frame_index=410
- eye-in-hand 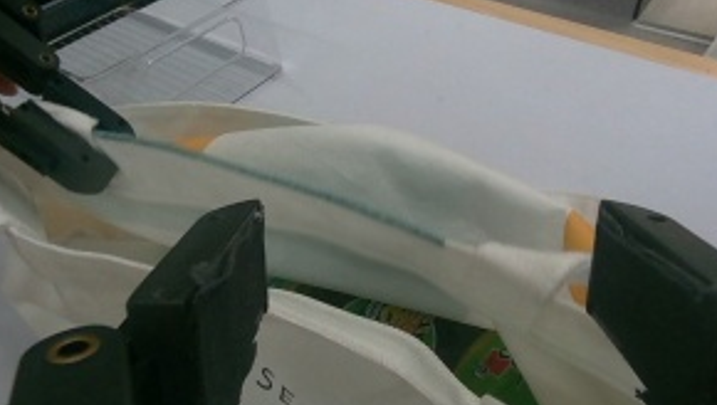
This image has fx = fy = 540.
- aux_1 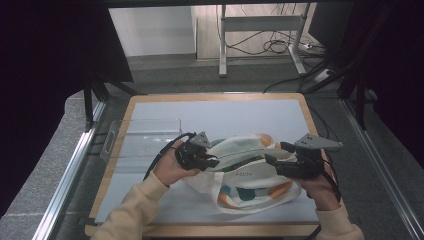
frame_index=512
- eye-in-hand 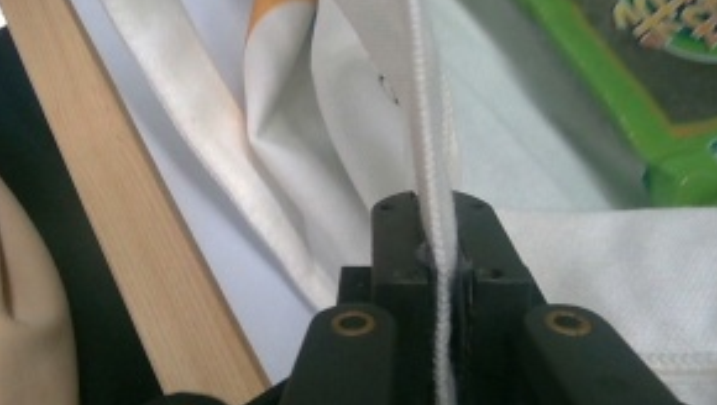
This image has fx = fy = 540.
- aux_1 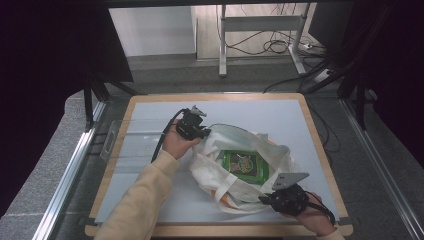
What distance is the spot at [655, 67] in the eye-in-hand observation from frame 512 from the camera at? 156mm
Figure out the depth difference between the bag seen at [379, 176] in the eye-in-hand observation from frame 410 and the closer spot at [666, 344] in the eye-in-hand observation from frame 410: 188mm
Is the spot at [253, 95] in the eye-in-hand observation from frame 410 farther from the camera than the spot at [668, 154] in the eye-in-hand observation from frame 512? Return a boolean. true
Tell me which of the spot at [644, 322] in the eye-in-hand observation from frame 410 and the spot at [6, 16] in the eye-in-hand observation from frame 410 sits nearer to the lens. the spot at [644, 322] in the eye-in-hand observation from frame 410
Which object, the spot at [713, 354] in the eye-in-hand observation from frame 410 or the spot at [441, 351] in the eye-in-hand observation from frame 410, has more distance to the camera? the spot at [441, 351] in the eye-in-hand observation from frame 410
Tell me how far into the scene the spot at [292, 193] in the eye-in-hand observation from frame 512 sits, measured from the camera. 172mm
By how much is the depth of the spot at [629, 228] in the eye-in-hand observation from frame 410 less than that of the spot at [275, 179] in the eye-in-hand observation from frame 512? 86mm
